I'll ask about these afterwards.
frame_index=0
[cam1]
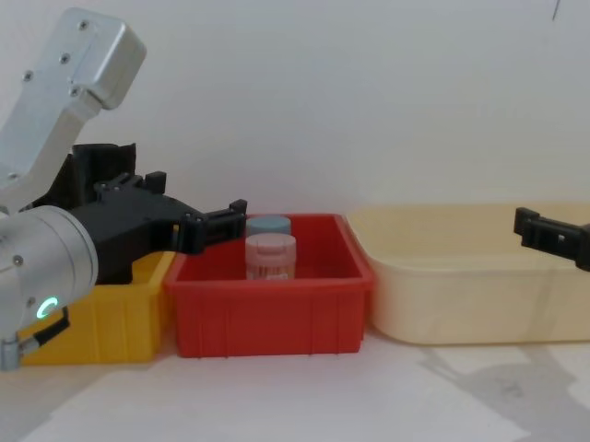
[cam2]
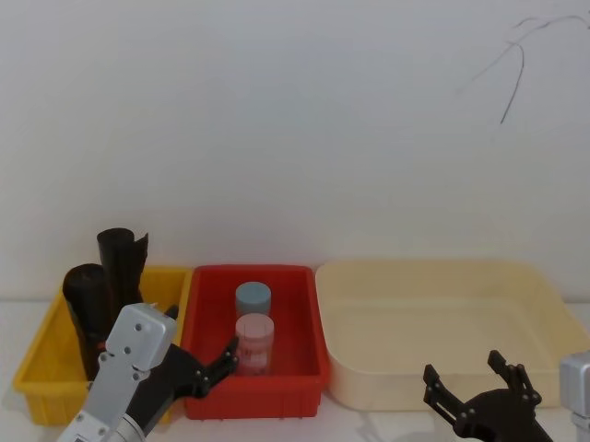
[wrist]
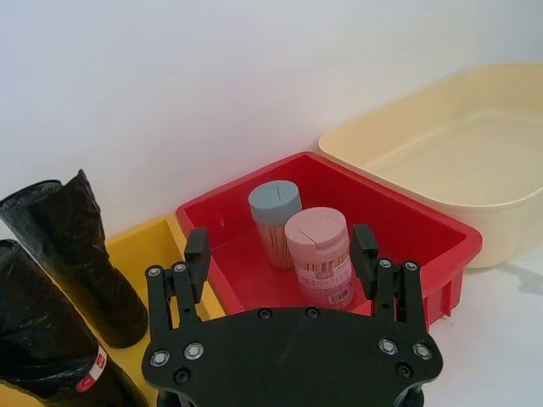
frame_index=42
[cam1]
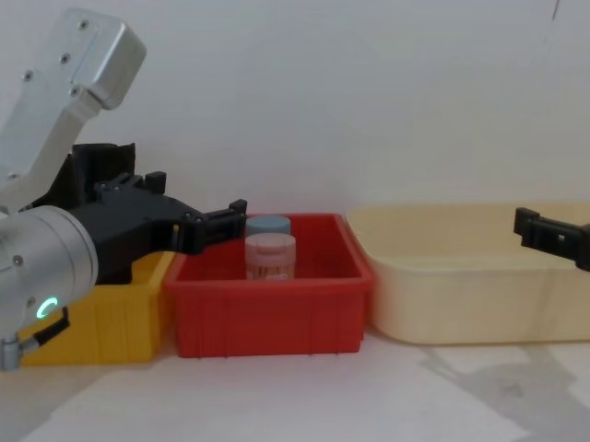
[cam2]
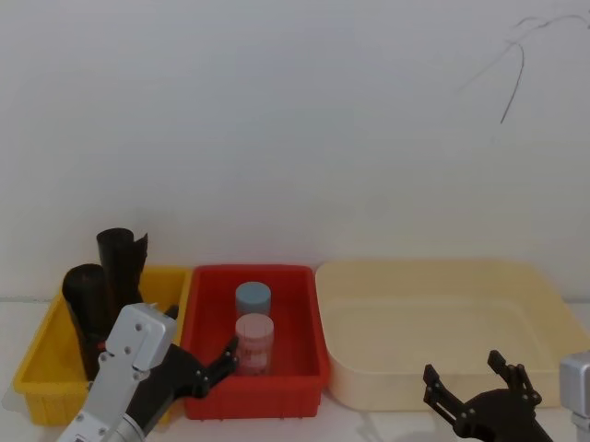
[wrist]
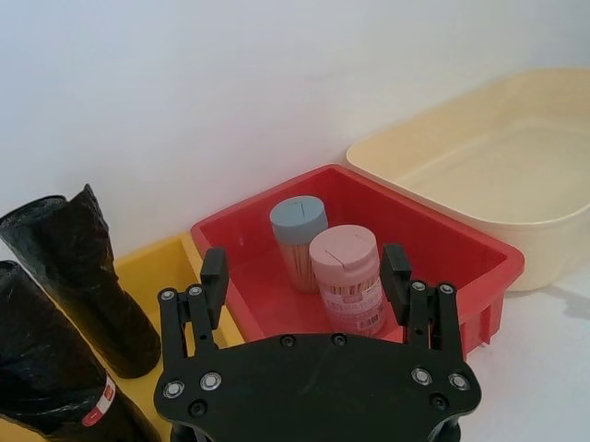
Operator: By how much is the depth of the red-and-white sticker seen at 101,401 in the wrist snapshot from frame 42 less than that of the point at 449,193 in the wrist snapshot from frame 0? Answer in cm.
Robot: 19.6 centimeters.
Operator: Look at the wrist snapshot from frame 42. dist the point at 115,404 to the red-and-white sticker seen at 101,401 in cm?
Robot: 1.1 centimeters.
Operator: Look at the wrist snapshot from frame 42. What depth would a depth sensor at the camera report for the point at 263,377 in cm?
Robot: 10.0 centimeters.
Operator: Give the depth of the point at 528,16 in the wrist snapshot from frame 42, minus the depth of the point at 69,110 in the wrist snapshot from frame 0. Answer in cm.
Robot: 19.0 centimeters.
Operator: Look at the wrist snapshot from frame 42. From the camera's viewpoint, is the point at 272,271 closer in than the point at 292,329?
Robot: No.
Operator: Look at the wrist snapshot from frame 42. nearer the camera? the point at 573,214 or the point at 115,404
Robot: The point at 115,404.
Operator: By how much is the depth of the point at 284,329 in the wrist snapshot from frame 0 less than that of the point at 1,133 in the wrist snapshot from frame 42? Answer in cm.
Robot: 18.8 centimeters.
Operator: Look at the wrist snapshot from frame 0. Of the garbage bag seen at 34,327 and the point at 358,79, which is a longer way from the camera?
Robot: The point at 358,79.
